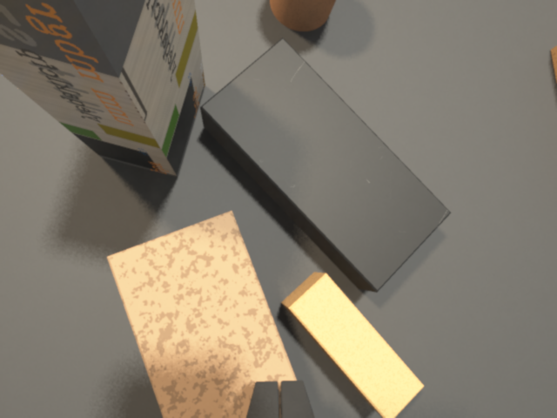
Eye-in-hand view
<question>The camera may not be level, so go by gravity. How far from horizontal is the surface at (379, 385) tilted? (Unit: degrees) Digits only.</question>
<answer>0</answer>
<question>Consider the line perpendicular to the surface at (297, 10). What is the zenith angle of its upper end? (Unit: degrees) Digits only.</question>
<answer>89</answer>
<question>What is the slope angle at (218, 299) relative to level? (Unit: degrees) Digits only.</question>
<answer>0</answer>
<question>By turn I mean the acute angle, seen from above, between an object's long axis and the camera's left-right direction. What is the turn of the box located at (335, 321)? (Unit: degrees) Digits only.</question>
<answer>49</answer>
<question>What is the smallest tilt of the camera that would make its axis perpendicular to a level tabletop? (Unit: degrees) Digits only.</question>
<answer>11</answer>
